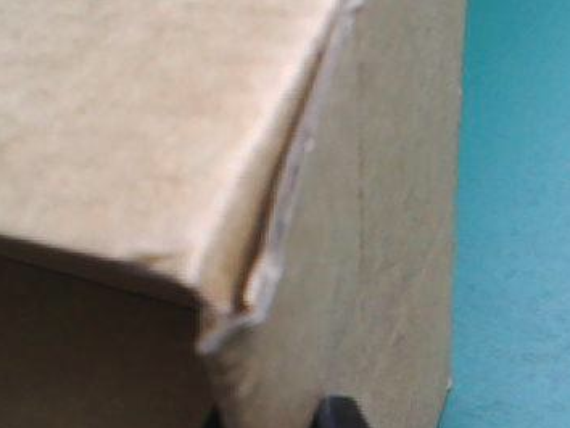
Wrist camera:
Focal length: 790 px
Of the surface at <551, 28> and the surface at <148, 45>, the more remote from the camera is the surface at <551, 28>.
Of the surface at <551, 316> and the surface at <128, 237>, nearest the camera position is the surface at <128, 237>.
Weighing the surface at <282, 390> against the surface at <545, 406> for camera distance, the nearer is the surface at <282, 390>.
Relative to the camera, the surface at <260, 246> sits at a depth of 0.078 m.
